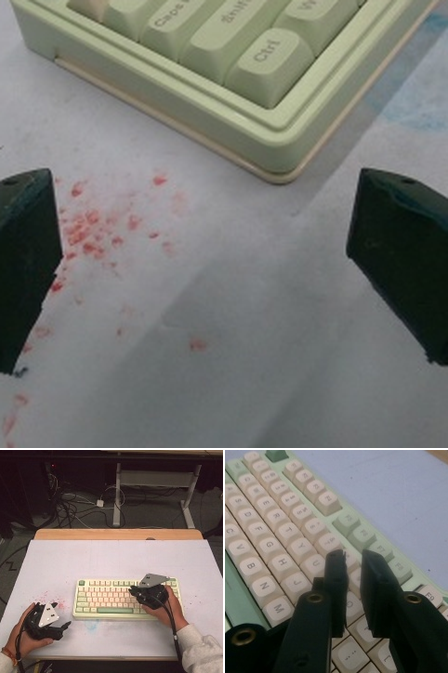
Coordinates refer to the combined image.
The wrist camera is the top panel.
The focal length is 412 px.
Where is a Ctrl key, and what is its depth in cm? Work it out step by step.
Pixel: (277, 53)
Opposite edges: (245, 96), (296, 35)
Size in the image = √((296 - 245)² + (96 - 35)²) = 80 px
Real size ≈ 2.2 cm
Depth = focal length · real size / size in the image = 412 · 2.2 / 80 = 11.3 cm
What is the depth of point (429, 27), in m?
0.142
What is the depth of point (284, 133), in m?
0.117
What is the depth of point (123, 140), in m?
0.157
